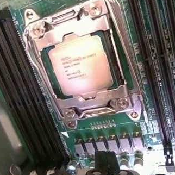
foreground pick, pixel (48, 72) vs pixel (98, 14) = pixel (98, 14)
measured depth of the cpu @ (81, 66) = 15.9 cm
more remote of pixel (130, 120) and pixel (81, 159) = pixel (81, 159)
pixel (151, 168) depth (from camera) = 18.0 cm
